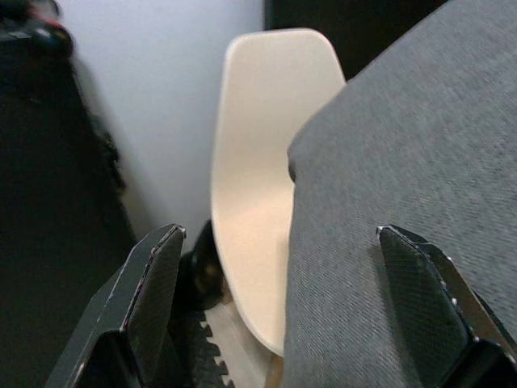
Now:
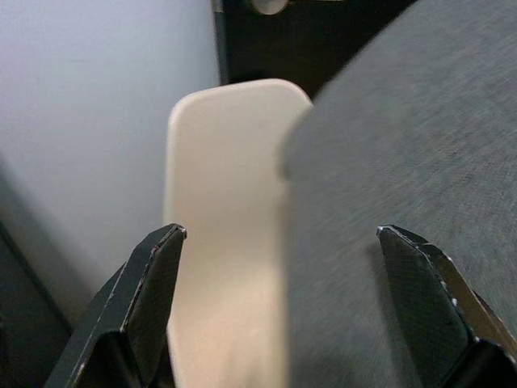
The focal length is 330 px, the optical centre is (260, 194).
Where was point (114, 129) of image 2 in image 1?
[174, 67]
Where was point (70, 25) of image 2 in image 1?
out of view
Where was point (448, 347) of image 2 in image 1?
on the gripper
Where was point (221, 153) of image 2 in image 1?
[259, 86]
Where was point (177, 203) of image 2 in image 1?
[225, 119]
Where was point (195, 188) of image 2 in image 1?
[238, 110]
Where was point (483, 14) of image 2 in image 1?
out of view
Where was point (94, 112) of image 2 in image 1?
[161, 52]
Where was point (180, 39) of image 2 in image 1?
out of view
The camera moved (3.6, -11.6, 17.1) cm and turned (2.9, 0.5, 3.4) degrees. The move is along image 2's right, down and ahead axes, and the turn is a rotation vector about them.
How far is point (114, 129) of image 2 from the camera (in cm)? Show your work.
In image 1: (174, 67)
Lens distortion: small
Corrected for the turn = (174, 67) rotated by (-2.9, -0.5, -3.4) degrees = (166, 91)
Disparity in x = 166 - 114 = 52 px
Pixels from centre = 166 - 260 = -94 px
Depth = (focal length * move right - pixels from centre * move ahead) / disparity = (330 * 3.6 - (-94) * 17.1) / 52 = (1188 - (-1607.4)) / 52 = 2795.4 / 52 = 53.8 cm
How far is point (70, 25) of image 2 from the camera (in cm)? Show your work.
In image 1: out of view, so can't triangulate
Estimated depth: about 44.3 cm
